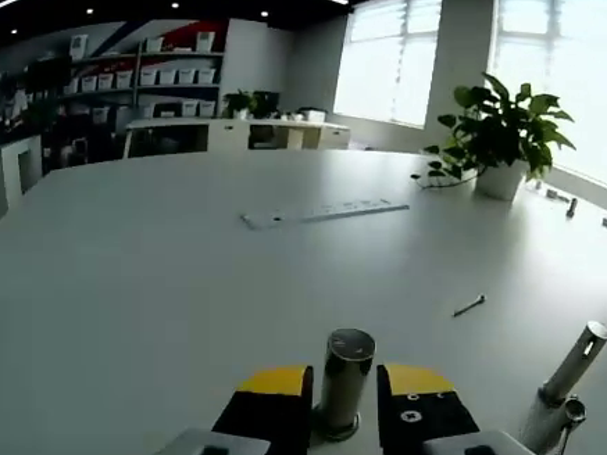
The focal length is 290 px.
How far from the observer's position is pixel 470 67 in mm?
2134

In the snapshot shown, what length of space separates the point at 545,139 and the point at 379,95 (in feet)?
10.41

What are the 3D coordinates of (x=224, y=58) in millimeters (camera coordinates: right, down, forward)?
(-1464, -2937, 4426)

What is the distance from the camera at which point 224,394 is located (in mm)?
144

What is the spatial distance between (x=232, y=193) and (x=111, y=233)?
220 millimetres

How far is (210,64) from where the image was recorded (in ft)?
14.65

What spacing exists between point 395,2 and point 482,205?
12.231ft

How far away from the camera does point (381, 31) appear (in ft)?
10.38

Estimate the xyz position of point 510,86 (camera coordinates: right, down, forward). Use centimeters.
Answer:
(175.5, -127.2, 188.1)

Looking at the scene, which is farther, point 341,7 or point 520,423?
point 341,7

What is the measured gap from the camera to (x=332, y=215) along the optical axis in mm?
428

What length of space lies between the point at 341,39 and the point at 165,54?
287.5 cm

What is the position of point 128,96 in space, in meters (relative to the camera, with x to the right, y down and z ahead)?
(-3.032, -2.209, 3.993)

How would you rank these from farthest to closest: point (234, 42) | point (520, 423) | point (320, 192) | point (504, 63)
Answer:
point (234, 42) > point (504, 63) > point (320, 192) > point (520, 423)

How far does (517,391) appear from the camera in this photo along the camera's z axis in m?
0.14

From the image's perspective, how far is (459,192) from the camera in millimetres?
689

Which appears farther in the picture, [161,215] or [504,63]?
[504,63]

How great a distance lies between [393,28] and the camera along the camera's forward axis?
2.98m

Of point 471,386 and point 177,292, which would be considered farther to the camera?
point 177,292

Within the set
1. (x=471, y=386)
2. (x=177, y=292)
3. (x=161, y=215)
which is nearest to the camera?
(x=471, y=386)

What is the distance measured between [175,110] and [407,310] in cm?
519.9

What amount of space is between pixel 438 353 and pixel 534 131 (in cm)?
75.5

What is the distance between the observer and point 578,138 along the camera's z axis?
1.44 m
